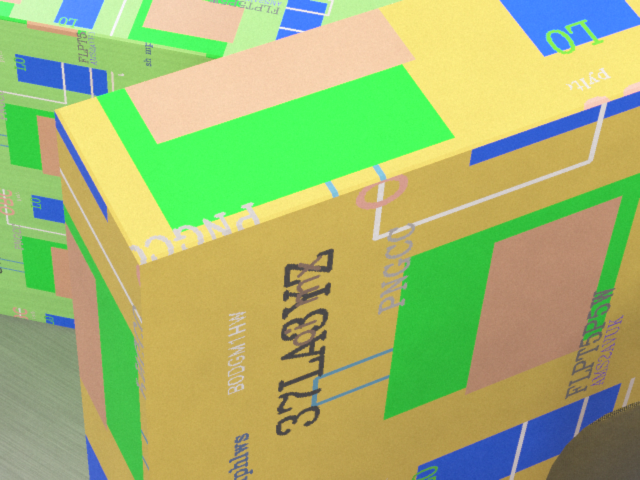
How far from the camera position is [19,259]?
0.74 metres

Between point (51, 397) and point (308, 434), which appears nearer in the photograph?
point (308, 434)

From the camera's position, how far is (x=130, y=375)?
1.543 ft

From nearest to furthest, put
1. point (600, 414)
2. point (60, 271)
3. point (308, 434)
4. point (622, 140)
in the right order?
point (622, 140) → point (308, 434) → point (600, 414) → point (60, 271)

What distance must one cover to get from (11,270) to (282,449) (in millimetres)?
265

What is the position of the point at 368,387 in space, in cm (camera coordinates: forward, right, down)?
(51.1, 1.4, 4.2)

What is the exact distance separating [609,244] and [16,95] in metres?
0.25

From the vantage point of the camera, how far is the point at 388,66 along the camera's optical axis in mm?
464

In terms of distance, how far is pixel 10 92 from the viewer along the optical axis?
26.06 inches

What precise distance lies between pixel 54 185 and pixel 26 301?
0.08 metres

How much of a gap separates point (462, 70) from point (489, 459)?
166mm

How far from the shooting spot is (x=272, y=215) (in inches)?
16.94

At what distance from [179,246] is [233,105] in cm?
4.8

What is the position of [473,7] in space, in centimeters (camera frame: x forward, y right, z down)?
(48.0, 4.1, -6.2)

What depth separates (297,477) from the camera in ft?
1.74

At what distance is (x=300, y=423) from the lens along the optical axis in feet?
1.67

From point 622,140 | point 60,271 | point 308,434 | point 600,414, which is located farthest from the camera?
point 60,271

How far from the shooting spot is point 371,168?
441 millimetres

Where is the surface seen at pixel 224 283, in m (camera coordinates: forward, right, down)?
(0.441, -0.024, 0.011)

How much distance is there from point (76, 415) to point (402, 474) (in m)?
0.22

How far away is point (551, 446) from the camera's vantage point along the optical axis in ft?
1.96

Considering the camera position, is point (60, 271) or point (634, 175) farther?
point (60, 271)
